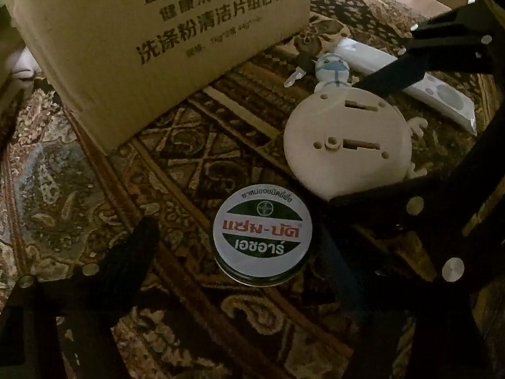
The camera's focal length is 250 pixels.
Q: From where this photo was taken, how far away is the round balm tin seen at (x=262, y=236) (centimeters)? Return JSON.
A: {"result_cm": 10.0}
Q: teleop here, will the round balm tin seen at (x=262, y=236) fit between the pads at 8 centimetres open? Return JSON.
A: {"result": true}
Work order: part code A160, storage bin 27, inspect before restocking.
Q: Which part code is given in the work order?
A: A160
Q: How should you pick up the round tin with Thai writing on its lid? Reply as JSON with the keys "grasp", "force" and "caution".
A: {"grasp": "close the jaws on opposite sides of the tin's body, below the lid", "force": "gentle but firm", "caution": "keep it level and avoid lifting by the lid alone, as it may come off"}
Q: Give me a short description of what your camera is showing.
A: A round tin with Thai lettering sits on a dark, ornately patterned cloth, with a round slotted plate and a long pale object behind it. A box with Chinese printing is at the upper left. Dark gripper parts are visible around the edges of the view.
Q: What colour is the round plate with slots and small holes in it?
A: Beige or cream
